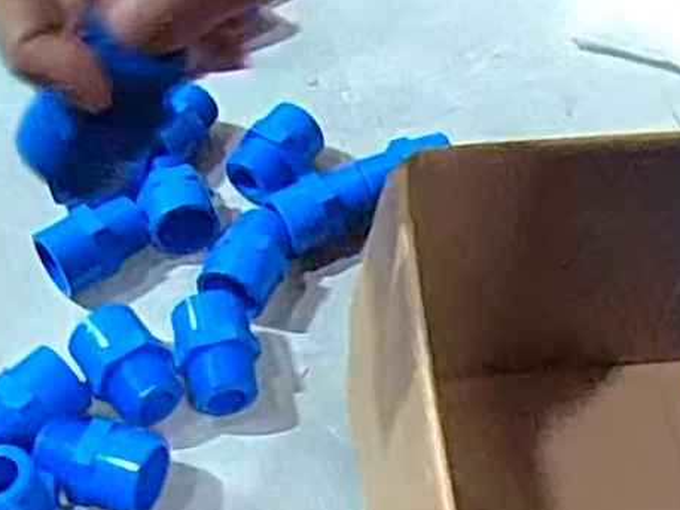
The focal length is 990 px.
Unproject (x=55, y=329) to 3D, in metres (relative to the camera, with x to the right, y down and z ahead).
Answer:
(-0.124, 0.032, 0.432)

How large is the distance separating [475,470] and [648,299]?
9.5 cm

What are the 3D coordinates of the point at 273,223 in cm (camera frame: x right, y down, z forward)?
(-2.9, -1.4, 43.1)

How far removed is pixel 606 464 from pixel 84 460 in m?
0.200

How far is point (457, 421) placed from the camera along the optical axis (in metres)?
0.393

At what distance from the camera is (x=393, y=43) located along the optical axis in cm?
53.4

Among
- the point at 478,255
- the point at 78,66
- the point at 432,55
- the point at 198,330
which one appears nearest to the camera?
the point at 78,66

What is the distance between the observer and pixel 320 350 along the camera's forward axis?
41.8 centimetres

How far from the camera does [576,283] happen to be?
0.370 metres

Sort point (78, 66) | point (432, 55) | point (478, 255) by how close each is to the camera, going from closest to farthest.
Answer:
point (78, 66)
point (478, 255)
point (432, 55)

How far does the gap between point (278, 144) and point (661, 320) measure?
19.0 centimetres

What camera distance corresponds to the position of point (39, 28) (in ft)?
0.718

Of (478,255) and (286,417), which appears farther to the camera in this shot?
(286,417)

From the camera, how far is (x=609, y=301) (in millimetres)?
380

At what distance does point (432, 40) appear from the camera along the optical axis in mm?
541

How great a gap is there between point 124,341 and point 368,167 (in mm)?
139

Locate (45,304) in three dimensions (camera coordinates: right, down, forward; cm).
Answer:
(-13.0, 2.2, 44.0)

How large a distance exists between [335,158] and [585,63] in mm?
156

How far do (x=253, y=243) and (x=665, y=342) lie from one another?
17.6cm

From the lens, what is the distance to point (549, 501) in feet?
1.253

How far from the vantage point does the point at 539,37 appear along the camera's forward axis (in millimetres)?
561

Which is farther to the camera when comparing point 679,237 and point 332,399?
point 332,399

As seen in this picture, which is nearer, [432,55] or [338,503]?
[338,503]
